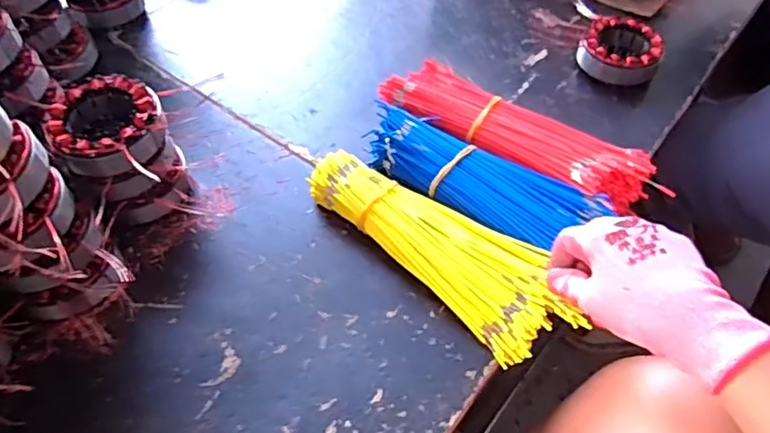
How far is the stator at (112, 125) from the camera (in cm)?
49.5
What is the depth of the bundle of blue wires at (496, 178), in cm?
55.5
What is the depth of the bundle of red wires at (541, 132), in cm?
59.1
